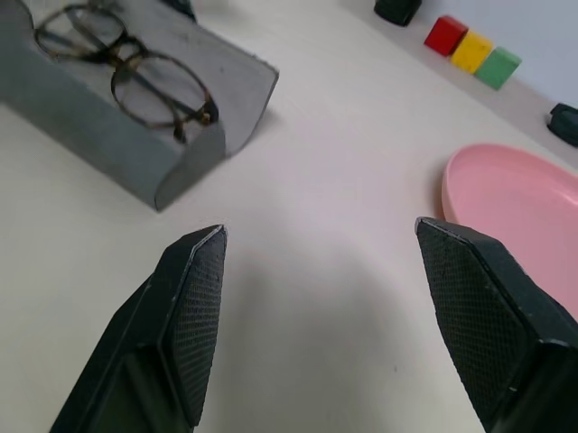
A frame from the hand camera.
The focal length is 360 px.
Prompt: How far is the spot at 328,329 from where the picture was taken?
[A] 9.7 cm
[B] 40.3 cm
[C] 25.1 cm
[D] 15.6 cm
Response: D

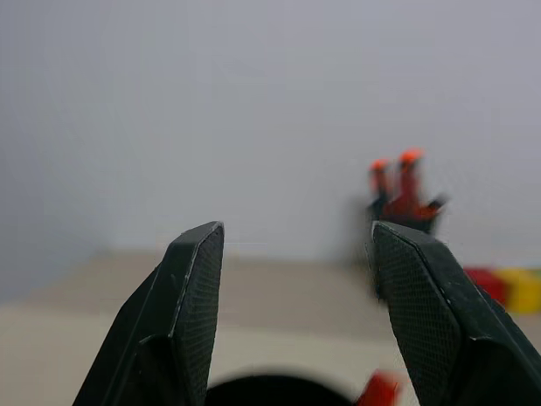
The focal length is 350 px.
Prompt: How far is the spot at 415,220 from where the picture was taken?
[A] 457.2 cm
[B] 94.8 cm
[C] 208.1 cm
[D] 43.1 cm
Response: D

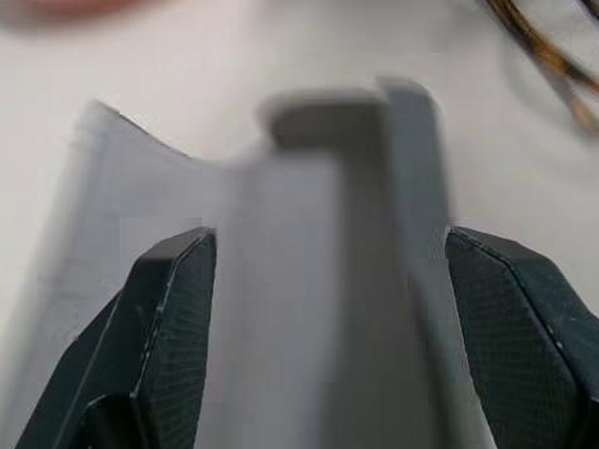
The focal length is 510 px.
Prompt: How far is the spot at 516,345 from where the picture was taken?
[A] 7.4 cm
[B] 4.4 cm
Response: A

